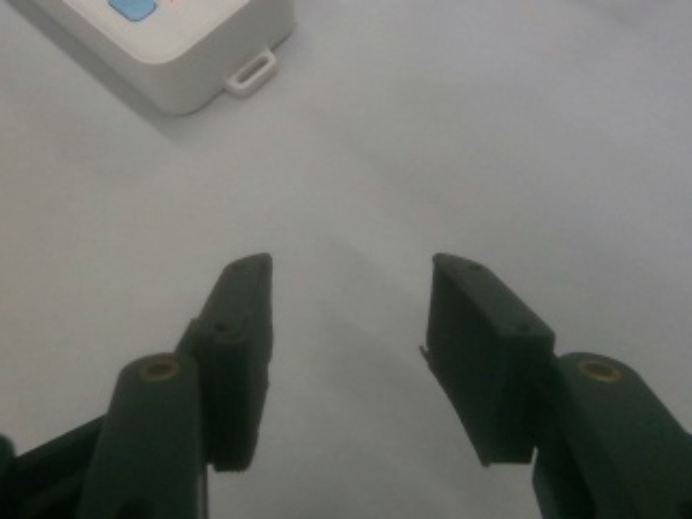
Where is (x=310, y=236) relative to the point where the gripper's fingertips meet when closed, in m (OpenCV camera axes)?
(-0.013, -0.014, 0.049)

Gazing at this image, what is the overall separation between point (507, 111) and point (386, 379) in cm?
11.1

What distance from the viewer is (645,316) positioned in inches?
6.06

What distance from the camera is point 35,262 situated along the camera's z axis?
0.156m

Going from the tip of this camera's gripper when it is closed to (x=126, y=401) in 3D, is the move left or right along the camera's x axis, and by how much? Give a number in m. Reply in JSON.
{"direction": "left", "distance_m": 0.029}

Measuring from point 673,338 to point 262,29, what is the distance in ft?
0.572

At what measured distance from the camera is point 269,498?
0.132 metres

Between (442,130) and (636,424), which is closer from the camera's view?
(636,424)

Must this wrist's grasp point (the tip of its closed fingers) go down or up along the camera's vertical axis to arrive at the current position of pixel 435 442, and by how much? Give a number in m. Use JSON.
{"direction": "down", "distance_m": 0.047}

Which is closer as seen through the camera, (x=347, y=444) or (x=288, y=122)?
(x=347, y=444)

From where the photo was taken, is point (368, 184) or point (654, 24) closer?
point (368, 184)

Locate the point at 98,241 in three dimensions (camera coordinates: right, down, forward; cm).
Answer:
(-8.8, -0.7, 16.0)

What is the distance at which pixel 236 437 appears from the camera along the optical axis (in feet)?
0.237

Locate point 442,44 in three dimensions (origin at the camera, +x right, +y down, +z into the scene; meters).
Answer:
(0.039, -0.087, 0.193)

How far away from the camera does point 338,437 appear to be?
139 millimetres

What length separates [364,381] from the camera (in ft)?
0.475

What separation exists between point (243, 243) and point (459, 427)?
90 mm

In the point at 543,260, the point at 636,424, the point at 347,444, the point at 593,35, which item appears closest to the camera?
the point at 636,424

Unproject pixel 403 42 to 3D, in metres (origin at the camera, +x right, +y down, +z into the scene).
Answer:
(0.023, -0.089, 0.193)

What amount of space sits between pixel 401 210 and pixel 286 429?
8.1 cm

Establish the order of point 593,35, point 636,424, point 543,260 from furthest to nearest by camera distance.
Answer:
point 593,35 > point 543,260 > point 636,424

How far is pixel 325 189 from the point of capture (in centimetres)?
16.8

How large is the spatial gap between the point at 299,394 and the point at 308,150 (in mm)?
88

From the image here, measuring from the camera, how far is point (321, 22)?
197 millimetres

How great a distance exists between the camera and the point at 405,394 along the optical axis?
0.472 ft

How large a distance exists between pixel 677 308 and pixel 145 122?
0.196m

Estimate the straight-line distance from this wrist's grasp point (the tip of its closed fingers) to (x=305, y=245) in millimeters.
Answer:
51
